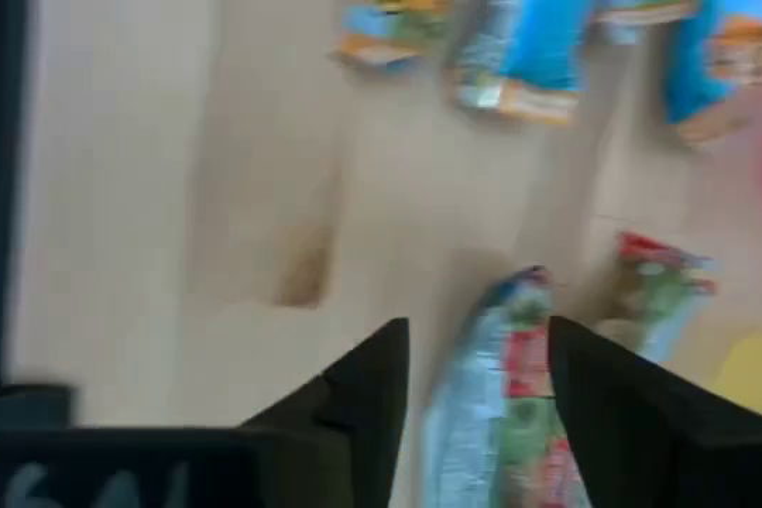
Q1. How far does the hand have to reach forward to get level with the red-and-green wrapped bar at (505, 381)? I need it in cm.
A1. 3.8

Q2. Would the gripper have to move left or right to meet the red-and-green wrapped bar at (505, 381)?
A2. right

Q3. in the cam frame, jaws up or down toward the red-and-green wrapped bar at (505, 381)
A3. down

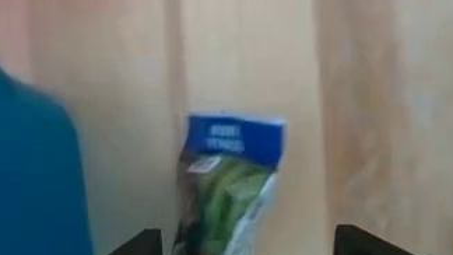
Q4. How far does the hand have to reach forward to get level with the green-and-blue crinkled granola bar at (216, 229)? I need it in cm.
A4. 1.6

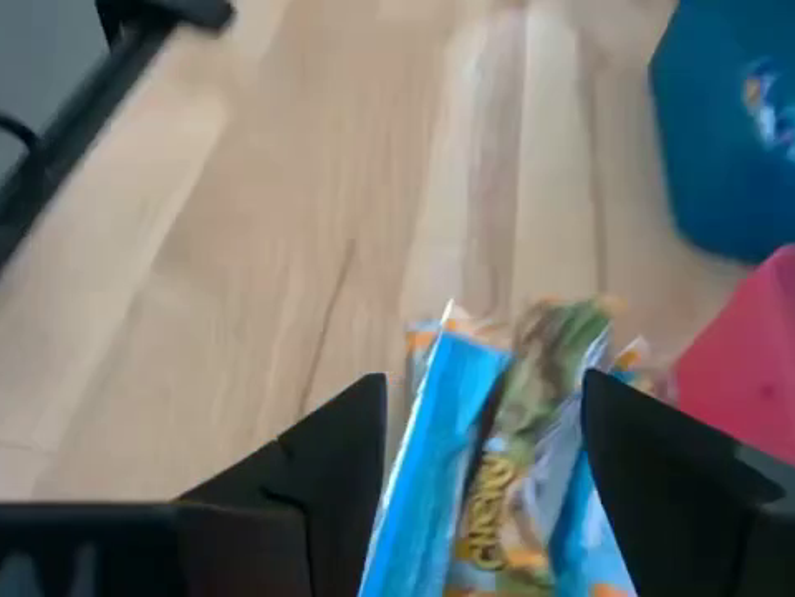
Q5. How far does the hand have to reach forward to get level with the blue-green bar at (502, 448)? I need it in cm.
A5. 5.1

